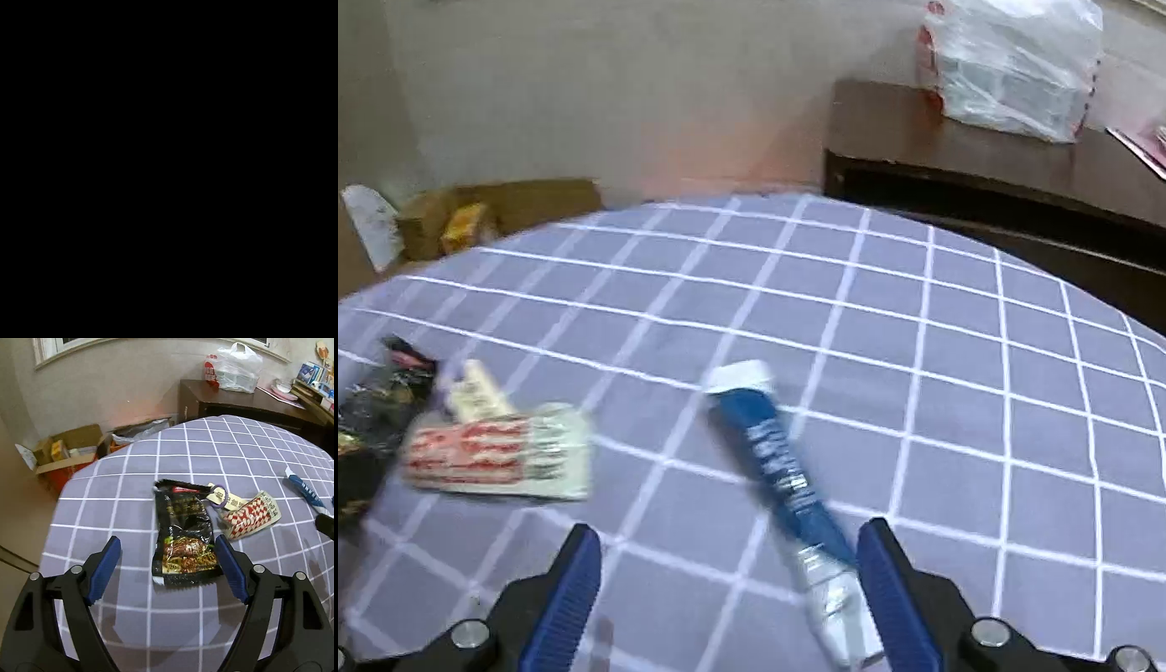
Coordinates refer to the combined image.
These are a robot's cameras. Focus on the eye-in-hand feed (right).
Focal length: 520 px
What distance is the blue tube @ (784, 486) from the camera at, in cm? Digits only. 14.3
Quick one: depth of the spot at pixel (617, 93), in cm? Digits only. 92.7
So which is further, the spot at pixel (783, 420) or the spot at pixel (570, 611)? spot at pixel (783, 420)
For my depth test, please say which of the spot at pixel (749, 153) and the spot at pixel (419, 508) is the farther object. spot at pixel (749, 153)
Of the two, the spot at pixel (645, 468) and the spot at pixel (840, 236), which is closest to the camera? spot at pixel (645, 468)
